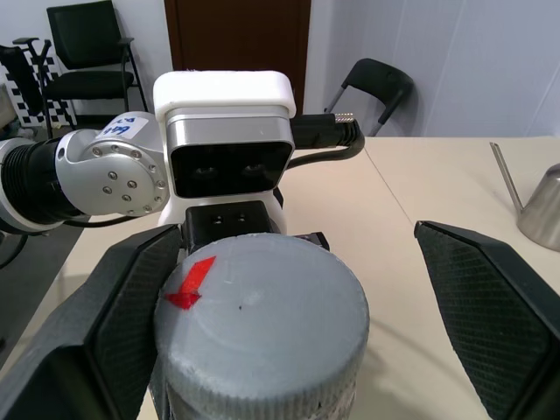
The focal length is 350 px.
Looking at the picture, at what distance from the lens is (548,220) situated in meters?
0.401

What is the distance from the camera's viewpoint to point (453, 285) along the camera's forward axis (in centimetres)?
8.2

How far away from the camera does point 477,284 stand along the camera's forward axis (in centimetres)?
7.2

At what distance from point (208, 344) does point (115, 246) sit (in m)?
0.029

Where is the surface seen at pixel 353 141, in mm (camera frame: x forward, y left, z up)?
(154, -35, 30)

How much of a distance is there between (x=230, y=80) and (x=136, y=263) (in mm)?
75

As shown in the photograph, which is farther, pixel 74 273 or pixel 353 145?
pixel 74 273

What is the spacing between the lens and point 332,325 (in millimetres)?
71

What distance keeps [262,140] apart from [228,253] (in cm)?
4.5

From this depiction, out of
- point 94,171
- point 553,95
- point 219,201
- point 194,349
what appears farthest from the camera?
point 553,95

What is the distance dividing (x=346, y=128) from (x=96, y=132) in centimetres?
16.5

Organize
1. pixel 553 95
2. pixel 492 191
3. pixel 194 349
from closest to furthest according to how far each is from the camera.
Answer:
pixel 194 349
pixel 492 191
pixel 553 95

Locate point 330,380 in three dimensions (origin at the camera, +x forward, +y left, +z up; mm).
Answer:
(63, -10, -31)

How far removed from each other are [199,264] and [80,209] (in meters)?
0.177

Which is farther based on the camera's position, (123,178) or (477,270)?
(123,178)

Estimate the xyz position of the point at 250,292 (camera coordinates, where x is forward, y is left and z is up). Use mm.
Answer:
(76, 5, -18)

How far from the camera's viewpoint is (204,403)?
62 mm

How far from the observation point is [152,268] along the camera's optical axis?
73mm

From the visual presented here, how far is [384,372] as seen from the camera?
0.904 feet

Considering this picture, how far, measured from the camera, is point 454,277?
81mm

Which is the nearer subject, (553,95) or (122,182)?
(122,182)

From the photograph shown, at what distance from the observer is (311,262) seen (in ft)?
0.275

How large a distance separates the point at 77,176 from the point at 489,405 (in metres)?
0.219
